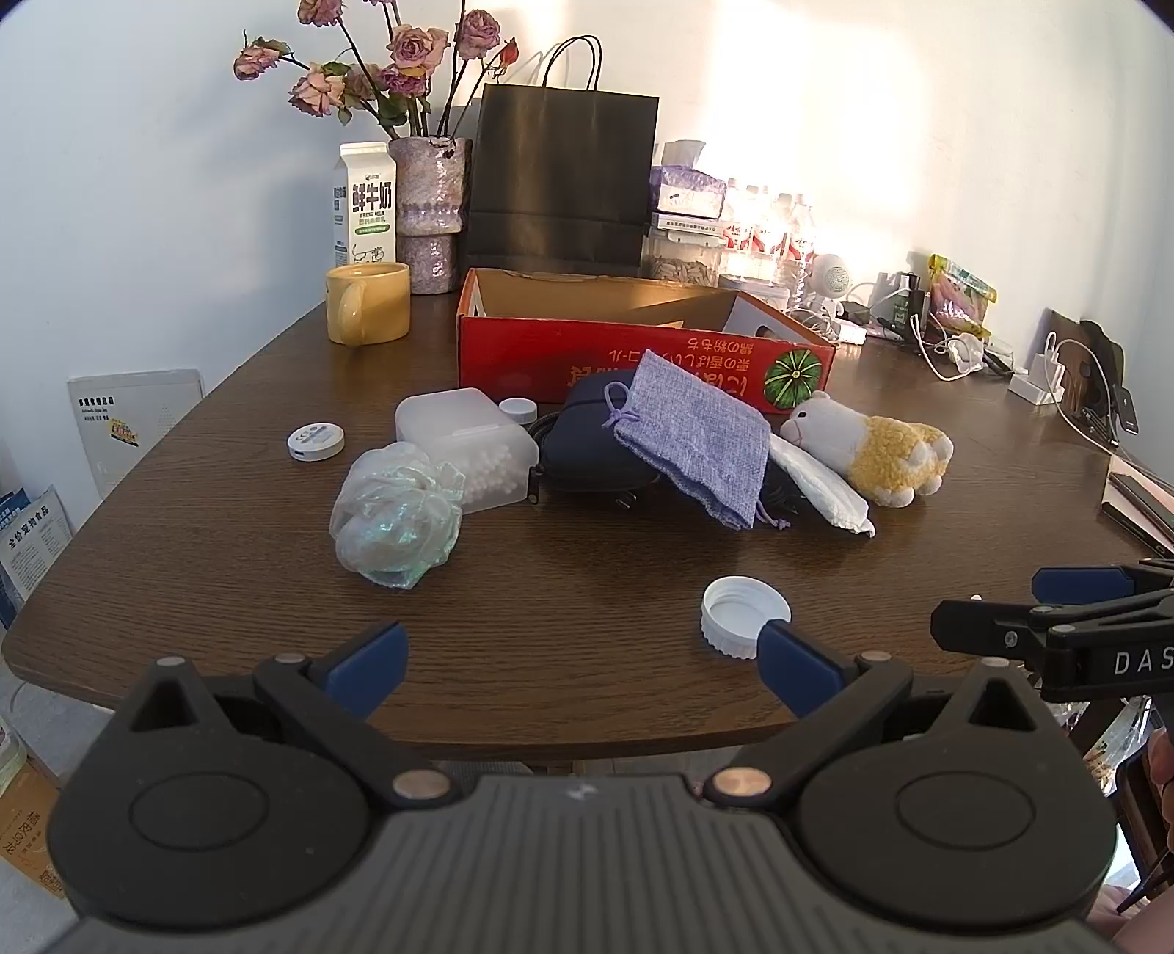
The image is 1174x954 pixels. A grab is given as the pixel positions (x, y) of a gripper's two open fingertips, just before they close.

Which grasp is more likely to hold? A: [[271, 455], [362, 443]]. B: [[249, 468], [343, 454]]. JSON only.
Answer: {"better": "A", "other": "slips"}

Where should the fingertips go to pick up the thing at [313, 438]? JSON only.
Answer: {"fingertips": [[274, 456], [358, 440]]}

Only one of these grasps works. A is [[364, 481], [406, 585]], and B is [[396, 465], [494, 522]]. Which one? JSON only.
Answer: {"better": "A", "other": "blocked"}

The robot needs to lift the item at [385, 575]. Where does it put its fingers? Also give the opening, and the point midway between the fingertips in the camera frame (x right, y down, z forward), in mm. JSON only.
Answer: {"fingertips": [[309, 533], [488, 511]], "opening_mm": 90, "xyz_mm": [-90, 16, 255]}

